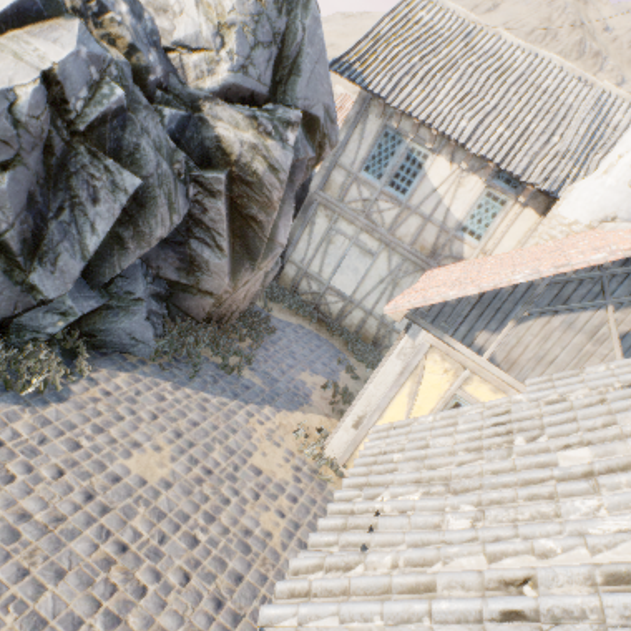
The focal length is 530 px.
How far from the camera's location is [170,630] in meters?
5.17

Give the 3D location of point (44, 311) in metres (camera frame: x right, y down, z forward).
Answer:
(-4.17, -0.05, 7.89)

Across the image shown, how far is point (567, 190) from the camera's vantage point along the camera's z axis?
42.0ft

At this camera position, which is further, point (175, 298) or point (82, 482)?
point (175, 298)

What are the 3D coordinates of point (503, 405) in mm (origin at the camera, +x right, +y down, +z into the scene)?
(1495, 744, 4325)

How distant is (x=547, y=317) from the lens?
7969 millimetres

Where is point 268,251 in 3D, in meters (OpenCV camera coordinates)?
(-1.08, -1.35, 11.76)

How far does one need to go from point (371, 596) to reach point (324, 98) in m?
10.7

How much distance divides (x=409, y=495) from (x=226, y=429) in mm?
5776

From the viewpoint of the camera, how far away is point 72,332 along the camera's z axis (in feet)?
26.9

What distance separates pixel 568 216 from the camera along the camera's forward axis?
12.3 metres

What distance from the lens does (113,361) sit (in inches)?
344

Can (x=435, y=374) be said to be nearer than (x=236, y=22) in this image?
Yes

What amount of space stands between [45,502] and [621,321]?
308 inches

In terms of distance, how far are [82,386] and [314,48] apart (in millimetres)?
7885

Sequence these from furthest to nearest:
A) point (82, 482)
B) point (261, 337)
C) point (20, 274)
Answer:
point (261, 337) > point (20, 274) > point (82, 482)

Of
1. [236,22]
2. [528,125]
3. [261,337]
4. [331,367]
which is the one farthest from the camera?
[528,125]

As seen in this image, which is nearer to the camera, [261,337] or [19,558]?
[19,558]

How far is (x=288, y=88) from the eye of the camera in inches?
429

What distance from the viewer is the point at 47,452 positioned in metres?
6.33

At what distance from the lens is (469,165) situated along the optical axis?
549 inches

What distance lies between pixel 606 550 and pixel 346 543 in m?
1.36

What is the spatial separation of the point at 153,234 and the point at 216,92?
295cm
